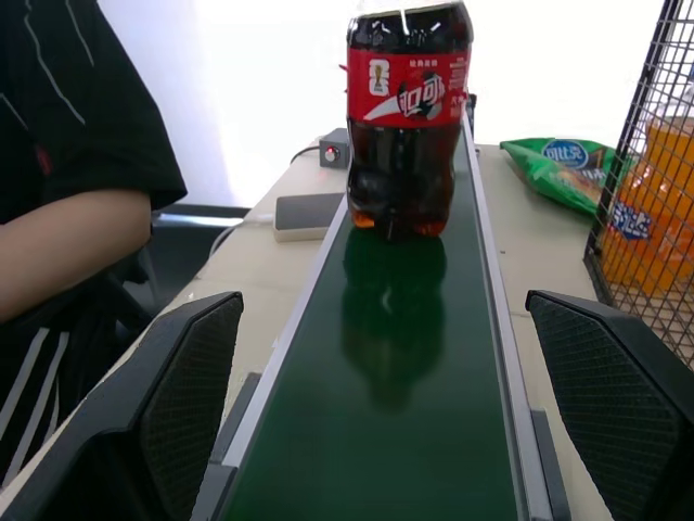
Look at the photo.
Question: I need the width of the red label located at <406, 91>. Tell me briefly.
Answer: Probably around 33 mm.

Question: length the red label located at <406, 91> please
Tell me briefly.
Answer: Estimated 59 mm.

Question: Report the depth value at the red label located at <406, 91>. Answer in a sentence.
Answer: I'd say 203 mm.

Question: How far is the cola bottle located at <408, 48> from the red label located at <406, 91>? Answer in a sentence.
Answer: The distance is about 19 mm.

